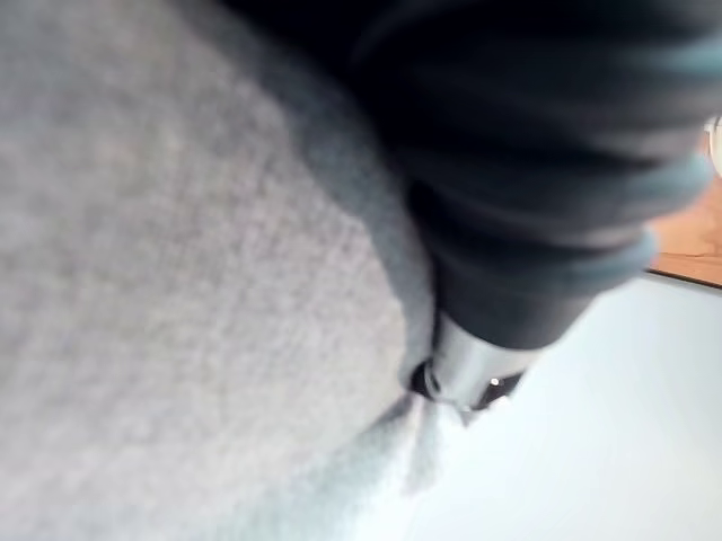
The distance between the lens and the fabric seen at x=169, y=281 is 2 inches.
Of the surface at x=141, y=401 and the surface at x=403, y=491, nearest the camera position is the surface at x=141, y=401.
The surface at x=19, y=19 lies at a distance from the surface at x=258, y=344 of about 2 inches.
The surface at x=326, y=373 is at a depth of 3 inches.
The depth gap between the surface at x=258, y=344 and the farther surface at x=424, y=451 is 1 inch.
